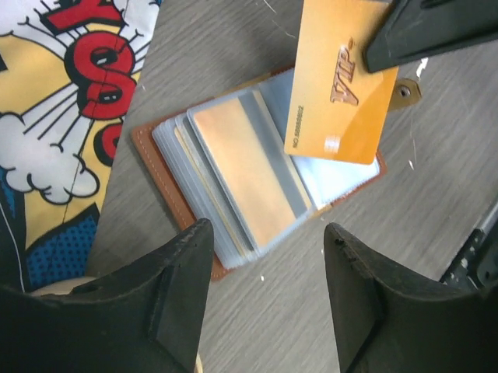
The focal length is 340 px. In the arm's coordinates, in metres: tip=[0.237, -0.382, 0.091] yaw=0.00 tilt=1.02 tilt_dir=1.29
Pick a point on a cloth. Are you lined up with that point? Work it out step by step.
Cloth: at (45, 57)
Spot straight below the gripper: (234, 226)
Offset right in the picture: about -0.098 m
Offset up in the picture: about 0.086 m
Picture right, in the arm's axes = (cos(yaw), sin(yaw)) = (cos(0.00), sin(0.00)) = (1.000, 0.000)
Picture up, in the arm's axes = (-sin(yaw), cos(yaw)) = (0.000, 1.000)
Move = offset right * picture right + offset up * picture up = -0.098 * (1.000, 0.000) + 0.086 * (0.000, 1.000) = (-0.098, 0.086) m
Target = tip + move = (0.237, -0.382) + (-0.098, 0.086) = (0.139, -0.296) m
Distance to move = sqrt((-0.098)^2 + 0.086^2) = 0.130 m
Lined up (within 0.02 m)? 0.130 >= 0.02, so no
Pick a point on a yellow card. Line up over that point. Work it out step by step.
Yellow card: at (340, 95)
Spot straight below the gripper: (234, 226)
Offset right in the picture: about 0.045 m
Offset up in the picture: about 0.070 m
Picture right, in the arm's axes = (cos(yaw), sin(yaw)) = (cos(0.00), sin(0.00)) = (1.000, 0.000)
Picture up, in the arm's axes = (-sin(yaw), cos(yaw)) = (0.000, 1.000)
Move = offset right * picture right + offset up * picture up = 0.045 * (1.000, 0.000) + 0.070 * (0.000, 1.000) = (0.045, 0.070) m
Target = tip + move = (0.237, -0.382) + (0.045, 0.070) = (0.282, -0.312) m
Distance to move = sqrt(0.045^2 + 0.070^2) = 0.083 m
Lined up before the move (within 0.02 m)? 0.083 >= 0.02, so no
